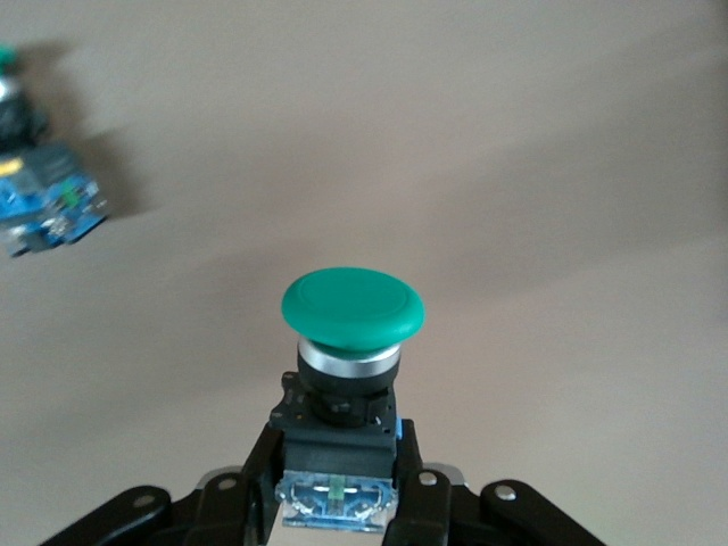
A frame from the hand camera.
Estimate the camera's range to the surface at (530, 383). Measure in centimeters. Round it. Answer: Close to 29 cm.
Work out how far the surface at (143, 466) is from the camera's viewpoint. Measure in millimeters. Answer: 298 mm from the camera.
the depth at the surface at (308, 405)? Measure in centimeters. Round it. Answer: The surface at (308, 405) sits about 13 cm away.
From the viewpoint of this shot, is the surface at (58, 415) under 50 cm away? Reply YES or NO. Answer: YES
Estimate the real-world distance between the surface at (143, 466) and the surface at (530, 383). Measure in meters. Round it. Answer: Looks like 0.27 m.
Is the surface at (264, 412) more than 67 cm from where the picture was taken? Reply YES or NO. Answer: NO
